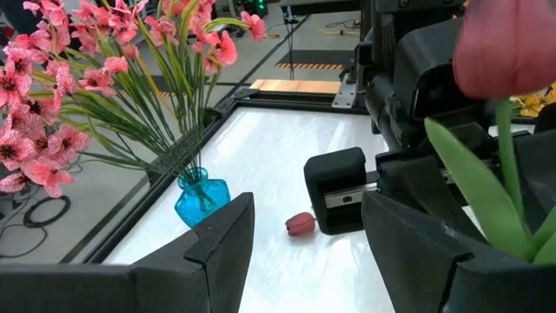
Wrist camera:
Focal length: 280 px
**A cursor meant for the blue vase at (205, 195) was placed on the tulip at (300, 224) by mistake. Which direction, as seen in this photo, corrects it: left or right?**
left

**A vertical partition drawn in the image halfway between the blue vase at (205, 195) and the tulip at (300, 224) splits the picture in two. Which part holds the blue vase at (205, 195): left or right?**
left

